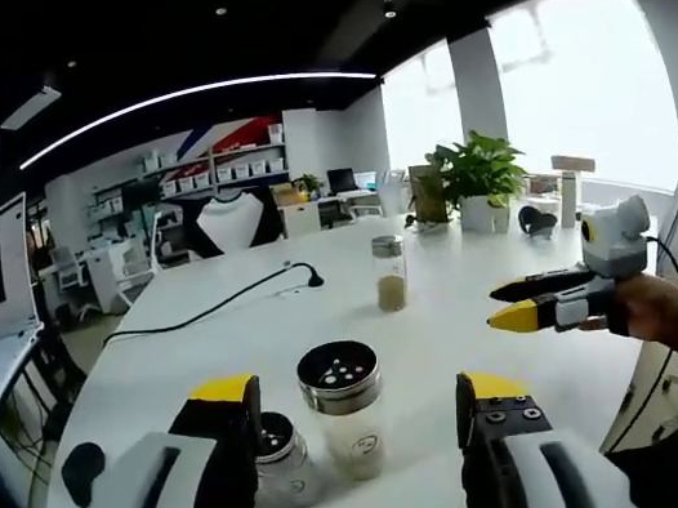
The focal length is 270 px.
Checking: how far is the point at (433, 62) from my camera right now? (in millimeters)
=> 2730
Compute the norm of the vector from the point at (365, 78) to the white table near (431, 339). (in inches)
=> 195.0
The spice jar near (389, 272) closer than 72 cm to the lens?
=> Yes.
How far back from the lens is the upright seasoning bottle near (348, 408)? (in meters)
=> 0.146
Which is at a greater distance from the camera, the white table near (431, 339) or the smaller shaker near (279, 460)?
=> white table
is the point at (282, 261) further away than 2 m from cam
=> No.
